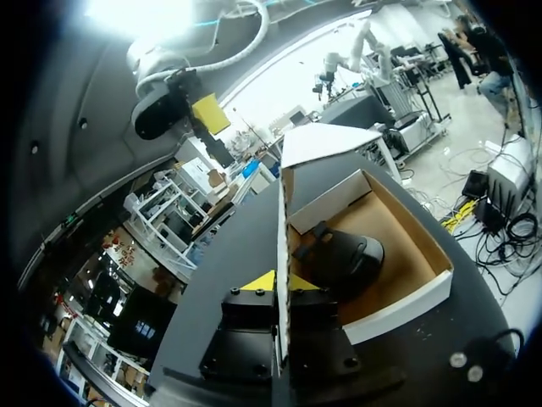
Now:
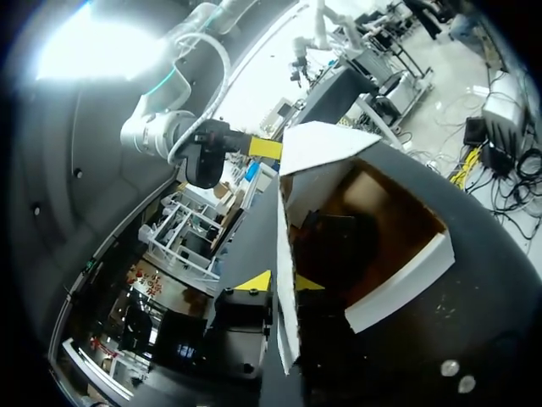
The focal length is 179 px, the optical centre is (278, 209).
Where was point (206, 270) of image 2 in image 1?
[181, 253]
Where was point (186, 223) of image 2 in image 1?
[173, 202]
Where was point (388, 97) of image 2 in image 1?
[401, 132]
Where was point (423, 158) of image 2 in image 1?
[419, 197]
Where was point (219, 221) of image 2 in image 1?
[206, 210]
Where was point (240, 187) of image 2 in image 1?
[235, 182]
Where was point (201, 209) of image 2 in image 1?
[190, 192]
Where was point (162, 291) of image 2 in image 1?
[133, 263]
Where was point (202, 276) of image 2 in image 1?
[176, 259]
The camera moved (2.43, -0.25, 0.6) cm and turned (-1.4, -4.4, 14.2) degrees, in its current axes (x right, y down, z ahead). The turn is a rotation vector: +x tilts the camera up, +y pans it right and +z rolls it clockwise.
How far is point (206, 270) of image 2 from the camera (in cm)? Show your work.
In image 1: (181, 253)
Lens distortion: too large to triangulate
Estimated depth ≈ 269.3 cm
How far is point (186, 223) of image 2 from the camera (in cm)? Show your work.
In image 1: (173, 202)
Lens distortion: too large to triangulate
Estimated depth ≈ 318.7 cm
